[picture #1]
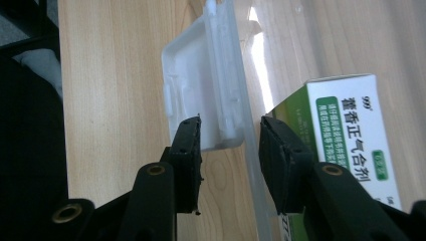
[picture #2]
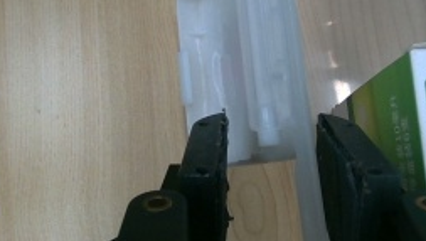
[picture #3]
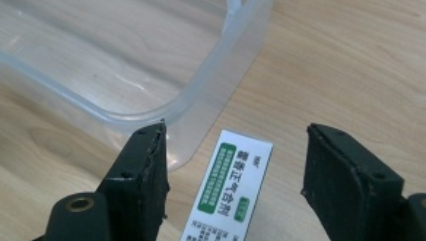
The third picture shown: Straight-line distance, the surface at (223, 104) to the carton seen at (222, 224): 0.146 m.
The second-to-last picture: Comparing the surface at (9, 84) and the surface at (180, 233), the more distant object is the surface at (9, 84).
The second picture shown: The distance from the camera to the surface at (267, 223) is 0.174 m.
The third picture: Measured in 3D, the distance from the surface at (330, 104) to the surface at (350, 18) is 0.104 m.
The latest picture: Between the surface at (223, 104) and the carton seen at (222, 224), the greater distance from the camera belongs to the surface at (223, 104).
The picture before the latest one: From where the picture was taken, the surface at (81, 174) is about 0.191 m away.
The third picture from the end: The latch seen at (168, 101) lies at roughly 0.135 m from the camera.
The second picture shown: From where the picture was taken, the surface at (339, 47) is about 0.178 m away.
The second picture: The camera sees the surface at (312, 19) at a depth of 0.182 m.
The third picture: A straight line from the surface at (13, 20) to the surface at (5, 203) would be 0.188 m long.
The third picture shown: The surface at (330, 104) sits 0.276 m from the camera.
